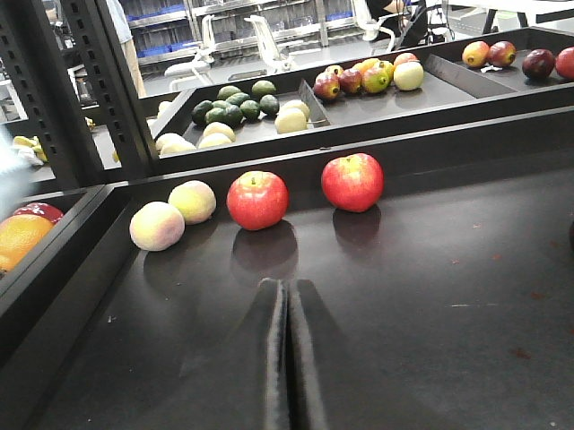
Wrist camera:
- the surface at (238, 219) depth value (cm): 69.9
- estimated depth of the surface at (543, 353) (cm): 40.8
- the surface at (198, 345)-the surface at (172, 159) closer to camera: surface at (198, 345)
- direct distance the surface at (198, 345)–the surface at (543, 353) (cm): 34.8
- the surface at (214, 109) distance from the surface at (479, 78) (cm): 72.0
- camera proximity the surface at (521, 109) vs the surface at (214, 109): surface at (521, 109)
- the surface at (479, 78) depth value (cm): 113.8
